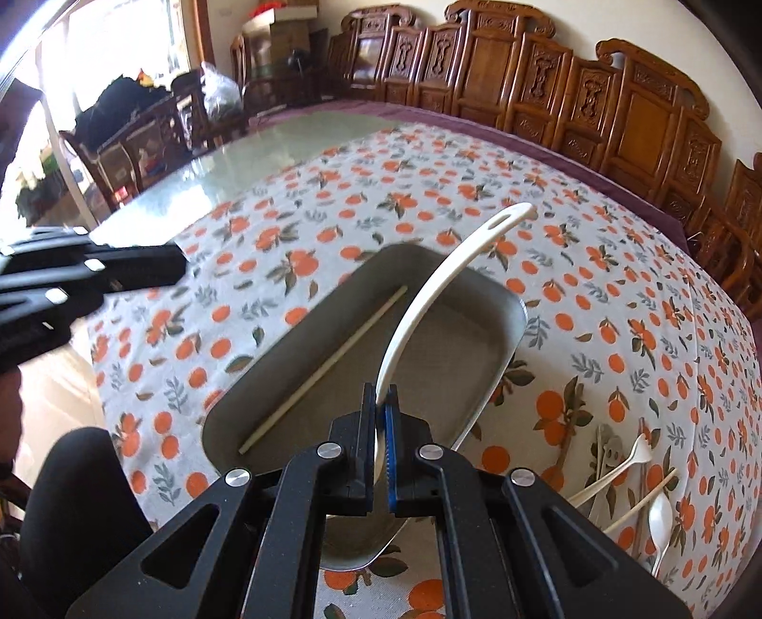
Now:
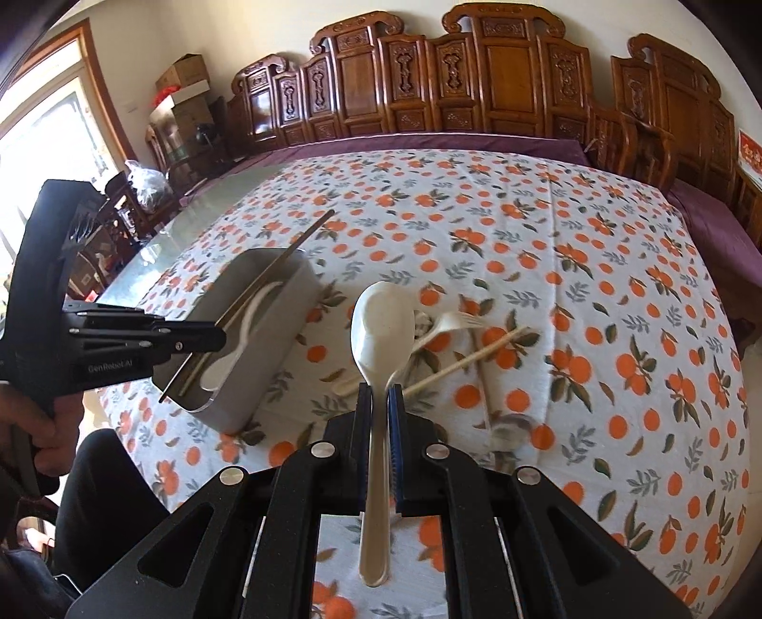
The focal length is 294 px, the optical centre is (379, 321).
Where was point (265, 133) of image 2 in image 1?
[364, 80]
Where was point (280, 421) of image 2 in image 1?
[433, 551]
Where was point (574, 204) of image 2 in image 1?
[706, 324]
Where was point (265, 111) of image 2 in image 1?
[372, 58]
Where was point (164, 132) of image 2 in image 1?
[253, 45]
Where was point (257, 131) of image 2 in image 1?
[356, 76]
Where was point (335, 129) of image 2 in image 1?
[444, 103]
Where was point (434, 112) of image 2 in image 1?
[557, 130]
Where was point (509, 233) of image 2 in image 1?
[670, 344]
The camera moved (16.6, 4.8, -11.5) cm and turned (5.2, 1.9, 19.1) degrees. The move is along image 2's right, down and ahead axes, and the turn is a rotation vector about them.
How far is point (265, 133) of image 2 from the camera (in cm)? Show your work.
Same point in image 1: (364, 80)
Lens distortion: too large to triangulate
Depth by eye ≈ 146.6 cm
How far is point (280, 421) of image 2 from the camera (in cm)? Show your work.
Same point in image 1: (433, 551)
Lens distortion: too large to triangulate
Depth by eye ≈ 24.3 cm
